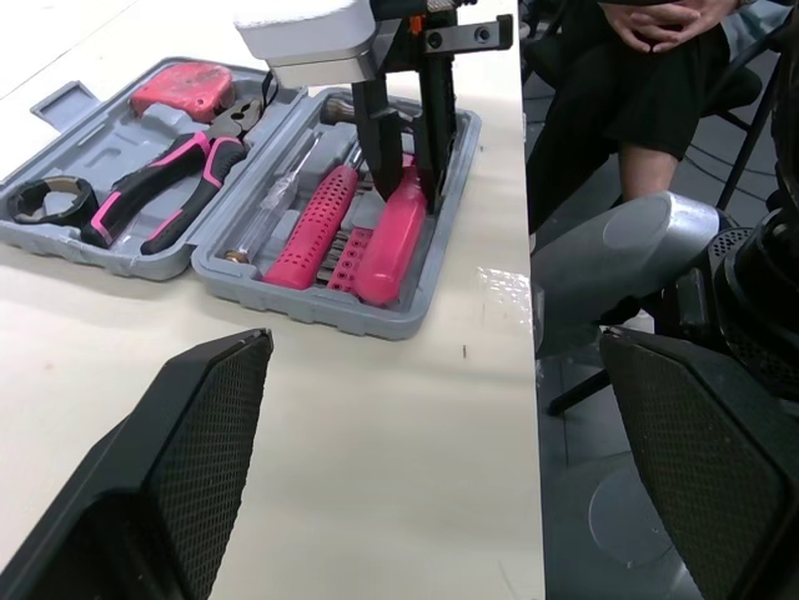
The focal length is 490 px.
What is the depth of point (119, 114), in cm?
33.5
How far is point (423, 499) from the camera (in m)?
0.19
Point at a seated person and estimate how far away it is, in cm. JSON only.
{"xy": [651, 74], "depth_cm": 83.4}
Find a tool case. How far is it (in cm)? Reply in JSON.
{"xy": [312, 311], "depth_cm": 22.9}
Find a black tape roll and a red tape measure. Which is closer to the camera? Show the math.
Black tape roll: pixel (75, 201), depth: about 26.5 cm
Red tape measure: pixel (185, 90), depth: about 34.3 cm
Compare the depths: 26.5 < 34.3
Closer to the camera: black tape roll
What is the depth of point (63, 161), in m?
0.30
